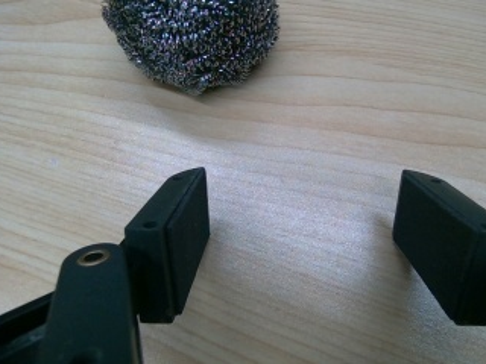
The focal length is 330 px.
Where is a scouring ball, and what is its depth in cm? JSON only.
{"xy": [196, 41], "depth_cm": 11.2}
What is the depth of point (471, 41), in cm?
15.6
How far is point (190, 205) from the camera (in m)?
0.08
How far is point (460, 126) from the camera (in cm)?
13.1
